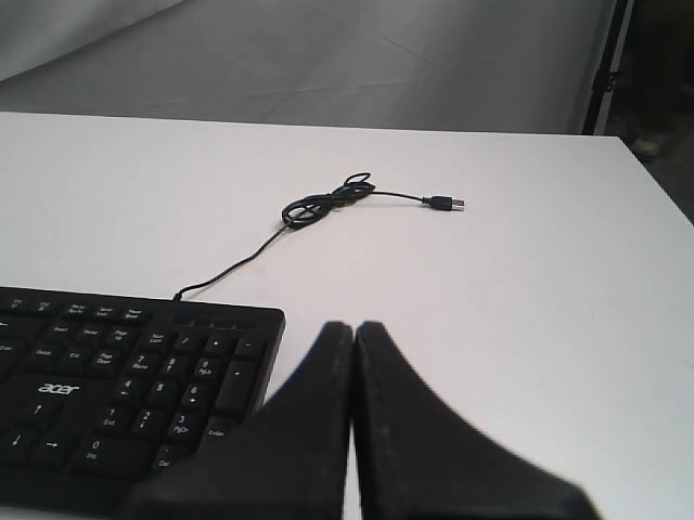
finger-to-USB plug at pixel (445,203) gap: 423 millimetres
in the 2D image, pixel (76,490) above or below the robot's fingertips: below
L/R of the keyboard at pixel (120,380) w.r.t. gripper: left
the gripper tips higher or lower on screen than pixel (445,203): lower
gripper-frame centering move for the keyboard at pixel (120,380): left by 127 millimetres, down by 108 millimetres
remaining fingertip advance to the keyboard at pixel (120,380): 157 millimetres
